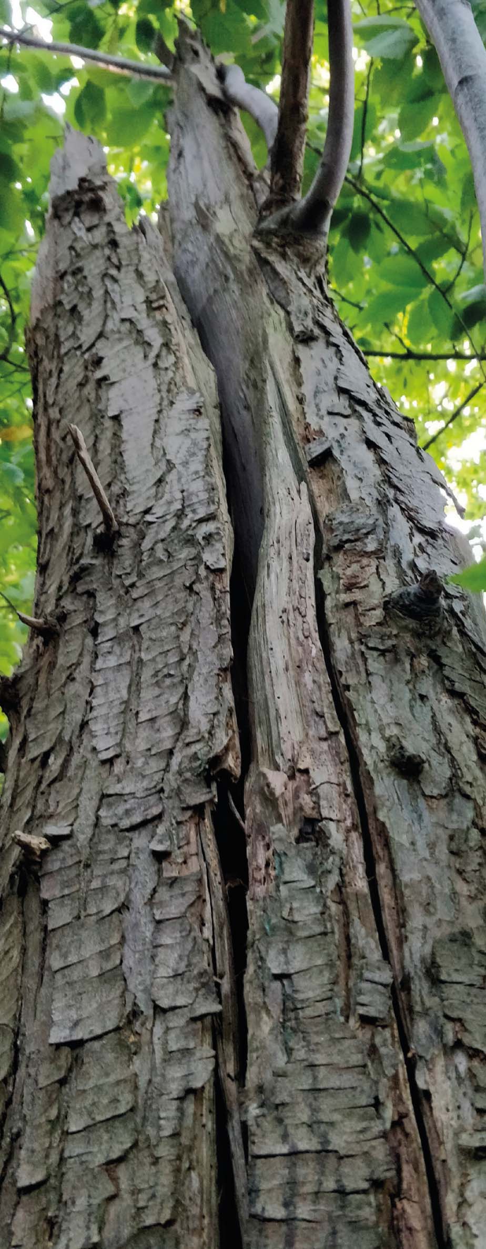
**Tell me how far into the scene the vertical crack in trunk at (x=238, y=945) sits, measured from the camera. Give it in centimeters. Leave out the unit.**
71.7

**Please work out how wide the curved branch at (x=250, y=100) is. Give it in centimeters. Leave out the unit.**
4.8

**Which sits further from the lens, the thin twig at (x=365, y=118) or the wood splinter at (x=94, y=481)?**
thin twig

